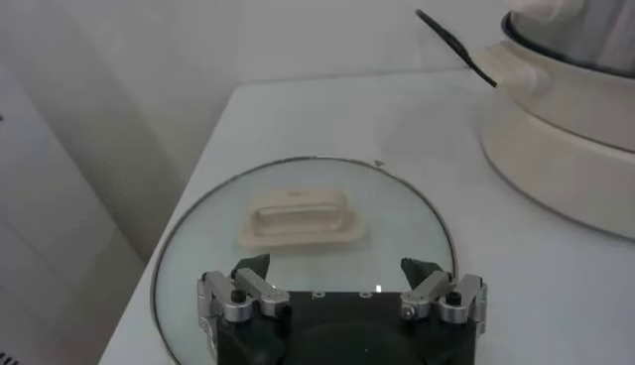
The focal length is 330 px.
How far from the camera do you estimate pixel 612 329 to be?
0.249 m

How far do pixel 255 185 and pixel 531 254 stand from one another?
29.8 cm

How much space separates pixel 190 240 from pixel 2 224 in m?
0.330

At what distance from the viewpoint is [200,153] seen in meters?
0.729

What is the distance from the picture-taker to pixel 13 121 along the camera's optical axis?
1.543 ft

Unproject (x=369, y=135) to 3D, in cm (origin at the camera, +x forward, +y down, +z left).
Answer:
(47.4, -7.0, -7.3)

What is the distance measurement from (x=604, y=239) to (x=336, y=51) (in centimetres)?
47.8

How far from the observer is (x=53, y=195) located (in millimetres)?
531

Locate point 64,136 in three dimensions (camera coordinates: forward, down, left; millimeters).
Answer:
(696, -102, 548)

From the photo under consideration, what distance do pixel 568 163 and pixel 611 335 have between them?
14.7 centimetres

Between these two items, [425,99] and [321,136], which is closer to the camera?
[321,136]

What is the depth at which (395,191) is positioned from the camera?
37.4cm

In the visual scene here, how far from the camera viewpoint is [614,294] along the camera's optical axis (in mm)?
270

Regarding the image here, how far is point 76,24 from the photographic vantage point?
556 mm

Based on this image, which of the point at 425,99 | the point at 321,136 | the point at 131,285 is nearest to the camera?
the point at 321,136

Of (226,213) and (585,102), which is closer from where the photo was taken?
(585,102)

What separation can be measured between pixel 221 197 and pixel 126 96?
1.364 feet

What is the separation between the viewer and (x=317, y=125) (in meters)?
0.502

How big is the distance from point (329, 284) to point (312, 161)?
181 millimetres

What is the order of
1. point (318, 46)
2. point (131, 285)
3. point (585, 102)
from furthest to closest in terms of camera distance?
point (131, 285)
point (318, 46)
point (585, 102)

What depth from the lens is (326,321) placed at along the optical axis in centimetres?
14.2

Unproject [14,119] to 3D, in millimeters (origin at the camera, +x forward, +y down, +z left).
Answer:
(472, -94, 445)

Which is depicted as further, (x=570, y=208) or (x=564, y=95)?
(x=570, y=208)
